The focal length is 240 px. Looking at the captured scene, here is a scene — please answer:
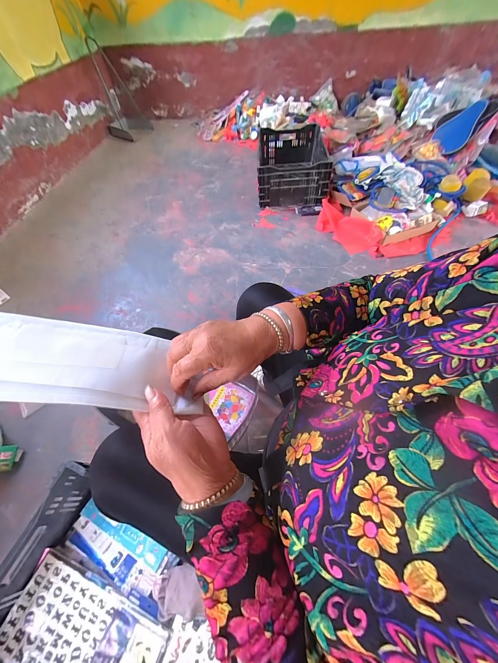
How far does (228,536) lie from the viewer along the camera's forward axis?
205mm

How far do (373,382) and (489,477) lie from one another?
100 millimetres

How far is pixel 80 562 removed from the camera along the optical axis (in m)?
0.605

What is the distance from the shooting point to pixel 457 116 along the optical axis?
4.577ft

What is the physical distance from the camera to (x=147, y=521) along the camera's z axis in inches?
13.19

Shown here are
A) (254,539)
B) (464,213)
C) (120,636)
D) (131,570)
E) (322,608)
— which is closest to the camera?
(322,608)

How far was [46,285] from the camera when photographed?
1.296 meters

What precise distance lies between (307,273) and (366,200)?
64.1cm

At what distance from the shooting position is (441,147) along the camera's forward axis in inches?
55.58

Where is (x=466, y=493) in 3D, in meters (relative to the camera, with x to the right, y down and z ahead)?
(0.118, 0.088, 0.132)

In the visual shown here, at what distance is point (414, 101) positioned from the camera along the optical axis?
1.582 metres

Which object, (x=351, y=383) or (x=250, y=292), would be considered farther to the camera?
(x=250, y=292)

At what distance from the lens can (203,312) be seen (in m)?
1.091

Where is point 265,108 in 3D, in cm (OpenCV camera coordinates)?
(14.9, -202.2, 220.6)

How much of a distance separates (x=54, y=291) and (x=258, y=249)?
1.086 meters

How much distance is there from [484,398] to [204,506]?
0.221 metres

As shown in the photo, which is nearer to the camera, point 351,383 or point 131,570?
point 351,383

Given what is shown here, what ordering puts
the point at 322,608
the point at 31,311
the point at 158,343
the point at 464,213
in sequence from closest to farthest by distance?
the point at 322,608
the point at 158,343
the point at 31,311
the point at 464,213

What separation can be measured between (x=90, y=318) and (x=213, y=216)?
36.76 inches

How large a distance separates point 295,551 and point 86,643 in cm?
70.8

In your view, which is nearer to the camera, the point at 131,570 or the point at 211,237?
the point at 131,570

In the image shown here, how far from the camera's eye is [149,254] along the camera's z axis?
53.03 inches

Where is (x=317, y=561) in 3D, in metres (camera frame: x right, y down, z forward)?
(0.051, 0.170, 0.180)
